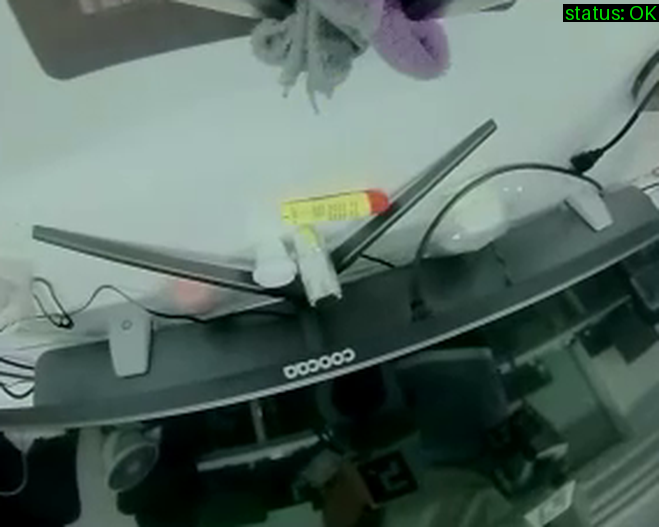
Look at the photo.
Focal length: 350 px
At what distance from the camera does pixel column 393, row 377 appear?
It's 21.1 cm away.
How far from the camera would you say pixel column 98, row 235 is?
Around 22.0 cm.
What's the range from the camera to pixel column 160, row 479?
19.0 cm.
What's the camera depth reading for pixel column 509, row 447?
Somewhere near 18.4 cm.
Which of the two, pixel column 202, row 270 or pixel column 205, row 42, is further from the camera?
That's pixel column 202, row 270.
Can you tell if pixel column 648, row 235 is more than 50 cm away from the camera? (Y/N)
N
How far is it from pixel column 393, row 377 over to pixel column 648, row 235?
Looks like 24.8 cm.
